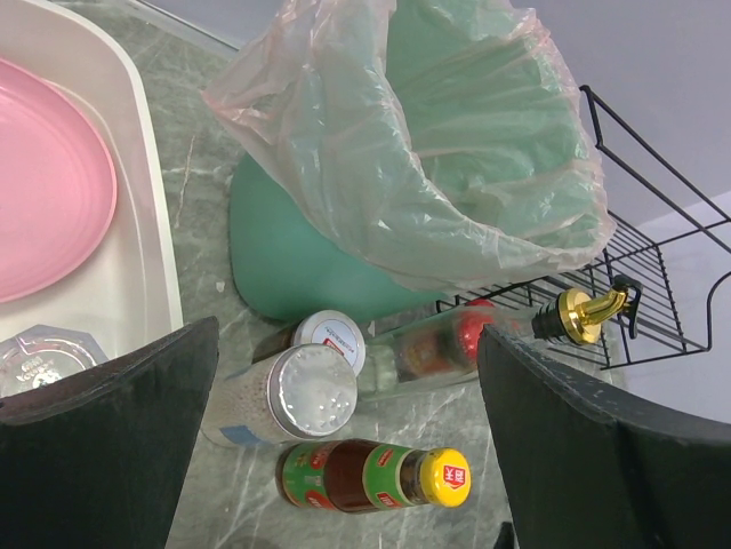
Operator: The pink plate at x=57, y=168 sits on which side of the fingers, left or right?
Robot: left
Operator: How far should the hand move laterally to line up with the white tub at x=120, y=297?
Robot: 7.4 in left
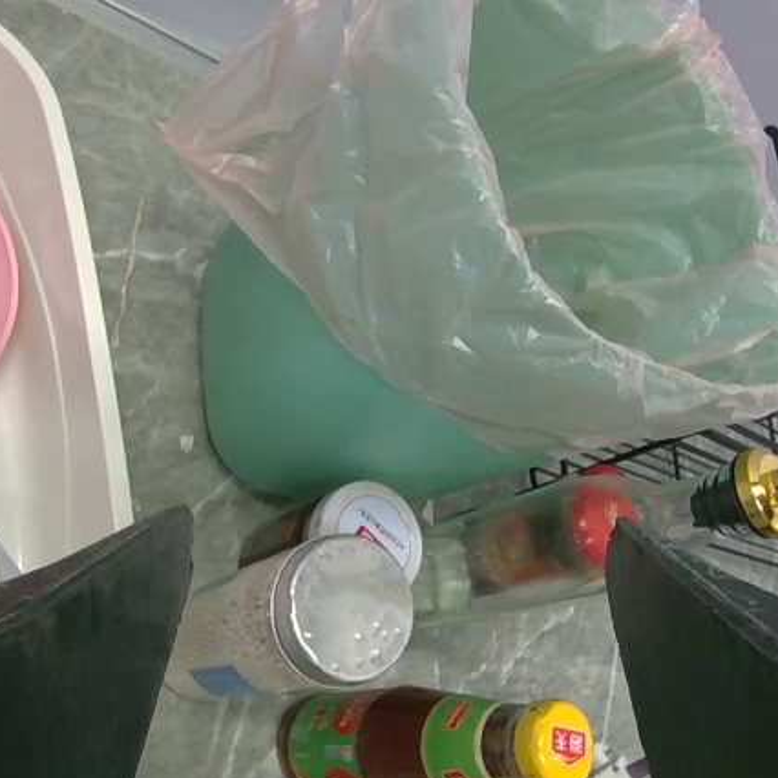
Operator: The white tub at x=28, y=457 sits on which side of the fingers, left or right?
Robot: left
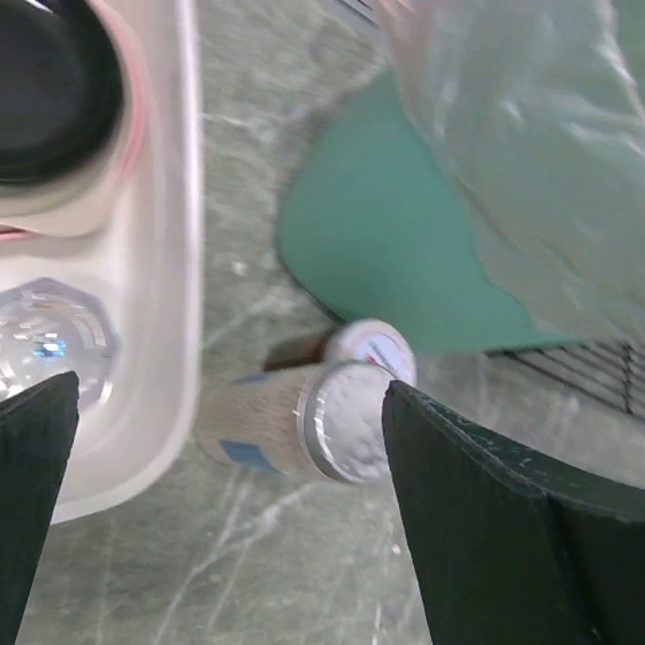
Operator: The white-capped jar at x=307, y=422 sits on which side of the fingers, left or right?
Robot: right
